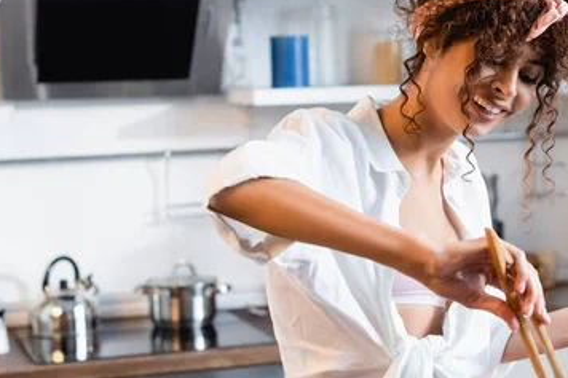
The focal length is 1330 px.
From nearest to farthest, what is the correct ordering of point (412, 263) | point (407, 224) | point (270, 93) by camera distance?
point (412, 263) → point (407, 224) → point (270, 93)

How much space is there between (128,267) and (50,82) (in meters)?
0.52

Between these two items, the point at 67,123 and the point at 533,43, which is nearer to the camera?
the point at 533,43

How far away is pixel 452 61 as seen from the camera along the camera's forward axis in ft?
5.91

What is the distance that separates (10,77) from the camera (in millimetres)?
3266

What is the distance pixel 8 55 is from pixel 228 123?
597mm

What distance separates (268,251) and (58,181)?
5.95ft

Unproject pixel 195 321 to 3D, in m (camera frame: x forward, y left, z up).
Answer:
(3.21, 0.21, -0.32)

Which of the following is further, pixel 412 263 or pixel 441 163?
pixel 441 163

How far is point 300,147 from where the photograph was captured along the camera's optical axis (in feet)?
5.90

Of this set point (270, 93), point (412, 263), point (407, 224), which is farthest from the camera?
point (270, 93)

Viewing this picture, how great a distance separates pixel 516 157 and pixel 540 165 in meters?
0.07

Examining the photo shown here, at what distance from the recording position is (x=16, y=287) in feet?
11.1

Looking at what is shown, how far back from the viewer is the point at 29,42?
3.23 metres

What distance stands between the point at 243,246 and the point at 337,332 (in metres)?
0.28

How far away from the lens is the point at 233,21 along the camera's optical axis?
11.4ft

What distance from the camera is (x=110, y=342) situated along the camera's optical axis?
3.11 metres

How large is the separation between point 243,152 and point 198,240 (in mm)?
1871

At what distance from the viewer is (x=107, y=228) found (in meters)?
3.43

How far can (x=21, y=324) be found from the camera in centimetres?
336

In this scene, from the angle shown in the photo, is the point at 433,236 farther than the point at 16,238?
No

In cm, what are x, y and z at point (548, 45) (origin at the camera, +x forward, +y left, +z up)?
(178, -36, 19)

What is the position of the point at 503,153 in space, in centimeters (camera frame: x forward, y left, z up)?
(375, -62, 10)
